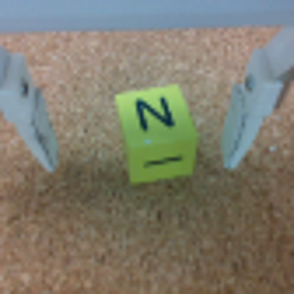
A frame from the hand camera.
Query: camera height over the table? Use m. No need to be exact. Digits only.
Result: 0.17
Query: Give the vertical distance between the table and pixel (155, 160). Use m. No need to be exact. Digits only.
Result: 0.02
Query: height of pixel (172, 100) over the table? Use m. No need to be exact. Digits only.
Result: 0.03
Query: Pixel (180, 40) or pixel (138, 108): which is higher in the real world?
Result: pixel (138, 108)
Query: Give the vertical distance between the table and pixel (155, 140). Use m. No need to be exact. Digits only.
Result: 0.03
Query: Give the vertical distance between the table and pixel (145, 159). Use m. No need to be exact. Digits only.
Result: 0.02
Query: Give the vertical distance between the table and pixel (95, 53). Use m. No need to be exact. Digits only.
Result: 0.00
